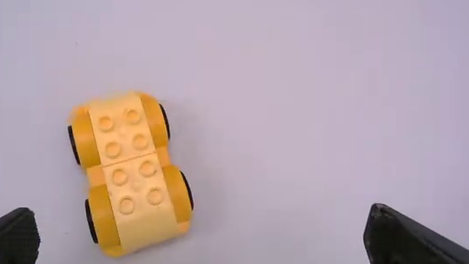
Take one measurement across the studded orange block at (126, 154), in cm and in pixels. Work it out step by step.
Actual span ≈ 8.6 cm
Edge pixels: (114, 98), (148, 245)
Apparent span = √((148 − 114)² + (245 − 98)²) = 151 px
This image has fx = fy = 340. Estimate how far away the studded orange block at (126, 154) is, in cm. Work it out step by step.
Distance = focal length × actual span ÷ apparent span = 340 × 8.6 ÷ 151 = 19.4 cm
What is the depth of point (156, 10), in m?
0.283
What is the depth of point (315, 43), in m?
0.299
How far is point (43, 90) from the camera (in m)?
0.239
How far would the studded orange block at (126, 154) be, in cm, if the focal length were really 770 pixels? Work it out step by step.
Distance = focal length × actual span ÷ apparent span = 770 × 8.6 ÷ 151 = 43.9 cm
